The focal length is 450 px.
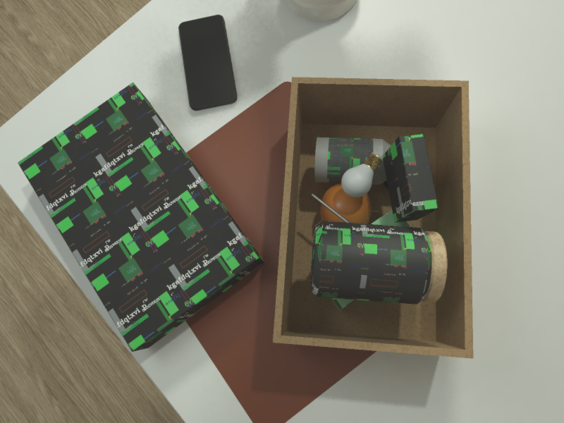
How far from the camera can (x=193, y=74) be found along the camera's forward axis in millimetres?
662

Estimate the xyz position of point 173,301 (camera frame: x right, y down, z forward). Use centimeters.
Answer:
(-13.2, 11.0, 54.6)

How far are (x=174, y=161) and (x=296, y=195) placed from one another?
0.166 m

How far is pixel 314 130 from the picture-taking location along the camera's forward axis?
63.2cm

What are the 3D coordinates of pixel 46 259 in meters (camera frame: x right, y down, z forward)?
(-0.791, 0.162, 1.506)

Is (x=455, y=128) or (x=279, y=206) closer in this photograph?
(x=455, y=128)

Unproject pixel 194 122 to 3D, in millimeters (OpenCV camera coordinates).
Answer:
(-128, -130, 654)

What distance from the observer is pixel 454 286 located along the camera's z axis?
492mm

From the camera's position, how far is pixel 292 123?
51.2 centimetres

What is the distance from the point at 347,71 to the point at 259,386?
451mm

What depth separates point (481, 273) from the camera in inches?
22.63

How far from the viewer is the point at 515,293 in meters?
0.566

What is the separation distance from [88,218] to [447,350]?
1.488 ft

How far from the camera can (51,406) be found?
1.403 metres

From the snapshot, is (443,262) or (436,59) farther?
(436,59)

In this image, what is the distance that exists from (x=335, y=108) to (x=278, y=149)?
0.102 metres

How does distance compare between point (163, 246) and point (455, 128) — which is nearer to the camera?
point (455, 128)

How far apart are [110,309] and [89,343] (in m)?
1.017

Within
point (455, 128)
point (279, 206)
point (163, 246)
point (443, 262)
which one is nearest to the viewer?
point (443, 262)

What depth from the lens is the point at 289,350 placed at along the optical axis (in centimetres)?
57.5

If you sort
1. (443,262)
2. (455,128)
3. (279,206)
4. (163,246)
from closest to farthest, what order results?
(443,262) < (455,128) < (163,246) < (279,206)

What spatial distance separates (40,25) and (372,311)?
5.741ft

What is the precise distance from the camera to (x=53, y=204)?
0.586m
